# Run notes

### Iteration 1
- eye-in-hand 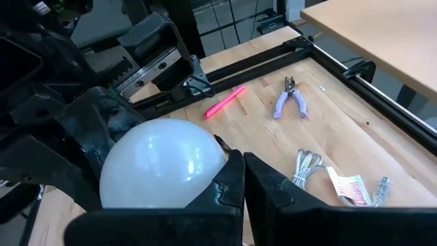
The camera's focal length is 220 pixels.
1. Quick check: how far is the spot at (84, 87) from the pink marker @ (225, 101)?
37.3 cm.
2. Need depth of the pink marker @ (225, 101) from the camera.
48.9 cm.

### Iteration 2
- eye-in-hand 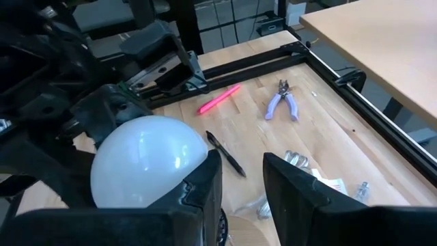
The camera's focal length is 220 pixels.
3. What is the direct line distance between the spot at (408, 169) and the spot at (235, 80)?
36.4 cm.
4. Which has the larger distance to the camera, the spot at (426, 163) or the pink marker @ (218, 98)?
The pink marker @ (218, 98).
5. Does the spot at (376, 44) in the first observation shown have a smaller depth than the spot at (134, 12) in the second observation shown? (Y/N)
N.
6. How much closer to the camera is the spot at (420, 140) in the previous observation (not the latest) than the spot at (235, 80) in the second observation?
18.7 cm.

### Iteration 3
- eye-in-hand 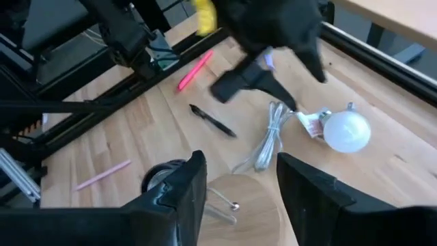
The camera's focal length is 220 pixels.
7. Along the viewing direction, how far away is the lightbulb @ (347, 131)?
30.7 cm.
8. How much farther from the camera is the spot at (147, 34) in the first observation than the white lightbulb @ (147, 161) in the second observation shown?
5.2 cm.

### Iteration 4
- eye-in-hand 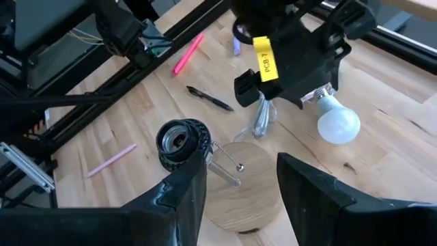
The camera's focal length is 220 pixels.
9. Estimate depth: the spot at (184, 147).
18.0 cm.
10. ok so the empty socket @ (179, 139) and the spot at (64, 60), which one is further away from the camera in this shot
The spot at (64, 60).
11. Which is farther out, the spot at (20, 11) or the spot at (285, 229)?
The spot at (20, 11).
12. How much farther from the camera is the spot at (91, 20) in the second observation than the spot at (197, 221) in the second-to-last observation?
64.6 cm.
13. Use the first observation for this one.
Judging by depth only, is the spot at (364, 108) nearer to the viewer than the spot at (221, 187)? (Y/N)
N.
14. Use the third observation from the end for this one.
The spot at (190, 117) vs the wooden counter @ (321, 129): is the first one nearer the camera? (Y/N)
N.
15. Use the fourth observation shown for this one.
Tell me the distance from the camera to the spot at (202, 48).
51.4 cm.
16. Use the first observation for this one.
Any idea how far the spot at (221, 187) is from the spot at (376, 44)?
63.0 cm.
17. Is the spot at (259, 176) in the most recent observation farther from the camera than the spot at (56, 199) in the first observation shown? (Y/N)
N.
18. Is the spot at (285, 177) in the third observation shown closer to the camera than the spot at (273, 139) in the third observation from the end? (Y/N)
Y.
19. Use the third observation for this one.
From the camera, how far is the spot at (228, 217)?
29.3 cm.
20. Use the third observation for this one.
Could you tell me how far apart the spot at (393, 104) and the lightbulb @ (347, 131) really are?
9.8 cm.
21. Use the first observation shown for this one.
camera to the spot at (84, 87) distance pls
12.8 cm.
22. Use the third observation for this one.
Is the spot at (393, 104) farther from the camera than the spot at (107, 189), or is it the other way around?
The spot at (107, 189).
